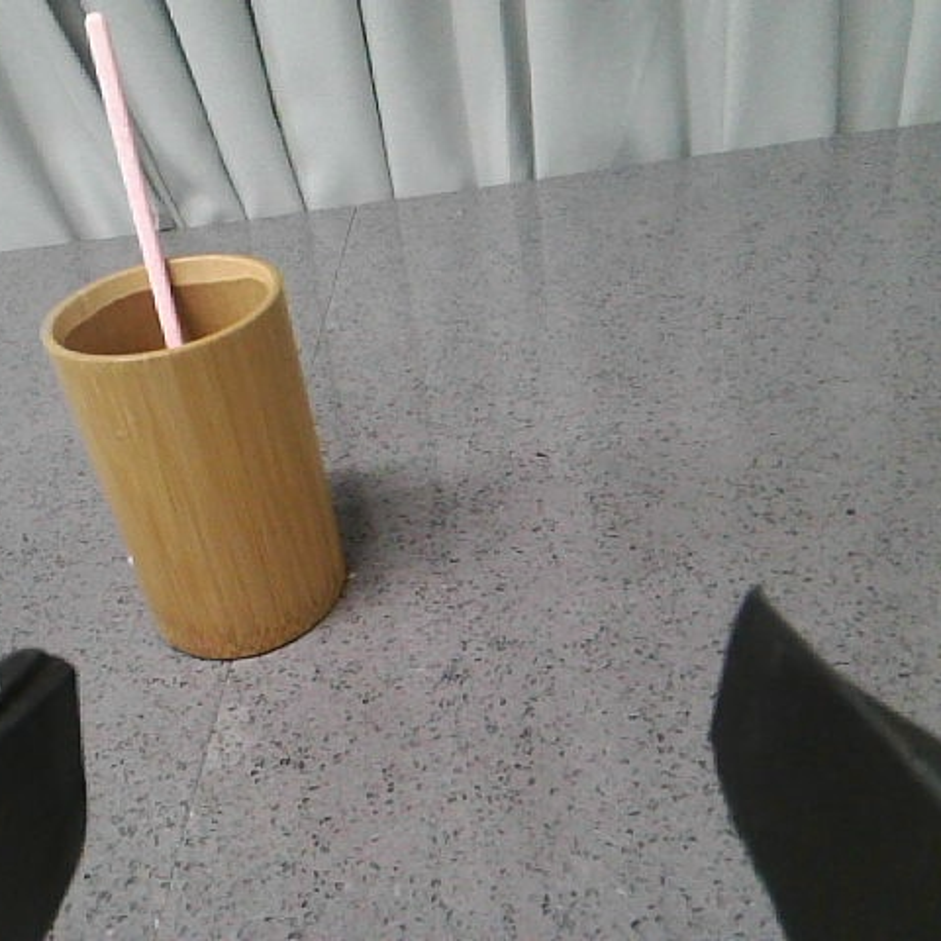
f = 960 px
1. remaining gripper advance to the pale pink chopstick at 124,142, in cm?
About 24.8 centimeters, forward only.
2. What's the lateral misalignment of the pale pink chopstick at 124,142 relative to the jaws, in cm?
8.9 centimeters left or so.
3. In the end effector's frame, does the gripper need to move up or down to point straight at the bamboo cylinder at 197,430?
Go down.
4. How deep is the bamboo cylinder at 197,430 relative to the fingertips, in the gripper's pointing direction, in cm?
Looks like 19.3 centimeters.
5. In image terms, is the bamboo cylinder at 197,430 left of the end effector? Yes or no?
Yes
